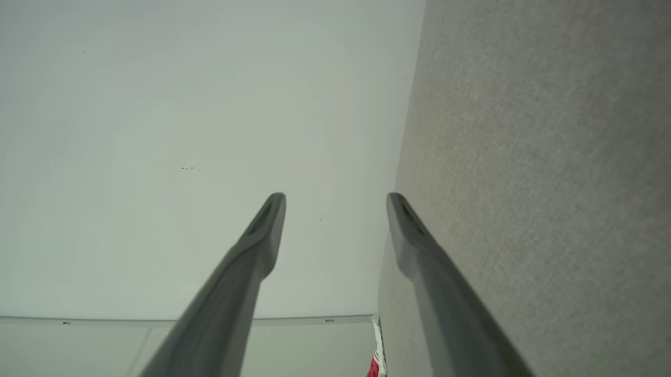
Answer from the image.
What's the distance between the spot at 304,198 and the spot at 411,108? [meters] 0.446
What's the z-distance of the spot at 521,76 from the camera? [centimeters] 15.5
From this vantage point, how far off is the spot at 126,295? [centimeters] 99.9
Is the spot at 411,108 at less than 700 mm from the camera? Yes.
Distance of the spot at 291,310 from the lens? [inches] 43.5
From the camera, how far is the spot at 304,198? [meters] 0.742
